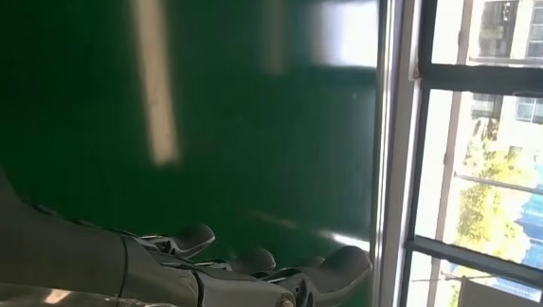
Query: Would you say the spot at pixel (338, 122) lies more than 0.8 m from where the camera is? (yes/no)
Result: No
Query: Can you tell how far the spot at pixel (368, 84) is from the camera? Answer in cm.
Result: ~73.0 cm
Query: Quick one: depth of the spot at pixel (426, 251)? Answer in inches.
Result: ~118.1 in
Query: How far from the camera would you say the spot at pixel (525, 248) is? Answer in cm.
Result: ~260.6 cm
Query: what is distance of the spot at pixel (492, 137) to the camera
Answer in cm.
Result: ~262.5 cm
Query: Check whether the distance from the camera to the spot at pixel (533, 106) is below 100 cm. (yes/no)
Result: No
